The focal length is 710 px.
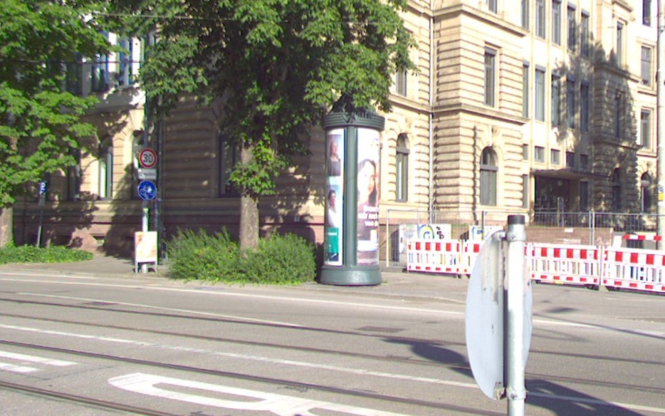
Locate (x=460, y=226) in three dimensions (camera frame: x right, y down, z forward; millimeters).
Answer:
(5274, 718, 28745)

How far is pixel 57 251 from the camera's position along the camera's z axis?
29223 mm

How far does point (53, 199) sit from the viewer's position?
34706 mm

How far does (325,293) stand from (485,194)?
61.6ft

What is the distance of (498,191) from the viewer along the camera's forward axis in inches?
1367

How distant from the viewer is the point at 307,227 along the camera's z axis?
2562 centimetres

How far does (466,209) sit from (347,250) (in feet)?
50.9

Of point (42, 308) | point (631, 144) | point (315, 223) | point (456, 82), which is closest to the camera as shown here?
point (42, 308)

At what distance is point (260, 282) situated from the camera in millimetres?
18760

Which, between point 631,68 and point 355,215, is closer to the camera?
point 355,215

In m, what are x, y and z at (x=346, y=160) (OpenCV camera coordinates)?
(0.39, -1.18, 18.22)

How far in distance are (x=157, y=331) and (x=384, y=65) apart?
43.6ft

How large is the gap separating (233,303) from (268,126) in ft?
26.2

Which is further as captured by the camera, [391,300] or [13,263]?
[13,263]

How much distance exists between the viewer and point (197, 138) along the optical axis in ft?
94.9

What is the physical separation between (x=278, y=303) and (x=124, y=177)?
1913 centimetres

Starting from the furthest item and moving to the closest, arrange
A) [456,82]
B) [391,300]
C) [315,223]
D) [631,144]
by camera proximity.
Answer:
[631,144]
[456,82]
[315,223]
[391,300]

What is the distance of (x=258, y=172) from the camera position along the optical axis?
1982cm

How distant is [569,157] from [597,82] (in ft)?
17.1

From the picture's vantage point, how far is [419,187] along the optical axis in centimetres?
3273

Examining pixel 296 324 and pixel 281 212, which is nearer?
pixel 296 324

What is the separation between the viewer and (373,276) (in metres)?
18.2

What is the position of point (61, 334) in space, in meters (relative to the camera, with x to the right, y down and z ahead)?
(-3.63, 1.66, 9.93)
